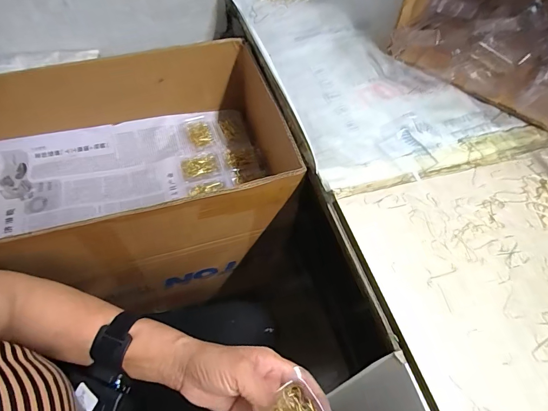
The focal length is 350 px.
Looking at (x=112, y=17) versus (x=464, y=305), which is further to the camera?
(x=112, y=17)

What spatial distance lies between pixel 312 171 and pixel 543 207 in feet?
0.93

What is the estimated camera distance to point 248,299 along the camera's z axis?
111.1 cm

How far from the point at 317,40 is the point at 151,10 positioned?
0.32 metres

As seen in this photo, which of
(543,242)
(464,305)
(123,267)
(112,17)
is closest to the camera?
(464,305)

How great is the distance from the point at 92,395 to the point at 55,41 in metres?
0.63

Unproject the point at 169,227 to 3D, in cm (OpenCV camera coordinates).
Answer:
(-15.1, 3.1, 49.1)

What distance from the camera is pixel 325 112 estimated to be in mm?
527

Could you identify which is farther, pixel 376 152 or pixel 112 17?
pixel 112 17

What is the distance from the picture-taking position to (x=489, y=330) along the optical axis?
0.38m

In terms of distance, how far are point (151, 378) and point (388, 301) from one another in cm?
26.2

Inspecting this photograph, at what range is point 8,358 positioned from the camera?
24.7cm

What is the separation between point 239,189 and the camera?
468 mm

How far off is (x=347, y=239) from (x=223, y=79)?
408 mm

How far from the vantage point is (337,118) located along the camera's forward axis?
52.3cm

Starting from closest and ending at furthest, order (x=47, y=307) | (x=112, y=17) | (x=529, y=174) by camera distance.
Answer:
(x=47, y=307), (x=529, y=174), (x=112, y=17)

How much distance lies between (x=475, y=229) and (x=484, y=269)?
5.0 centimetres

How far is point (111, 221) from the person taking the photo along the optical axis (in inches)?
16.92

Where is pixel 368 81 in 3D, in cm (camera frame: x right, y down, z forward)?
(14.3, -19.2, 56.0)

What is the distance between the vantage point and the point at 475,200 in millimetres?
465

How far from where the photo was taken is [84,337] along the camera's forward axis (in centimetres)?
33.5

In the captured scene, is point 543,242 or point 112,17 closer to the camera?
point 543,242

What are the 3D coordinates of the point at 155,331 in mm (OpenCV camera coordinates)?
(-119, 126, 341)
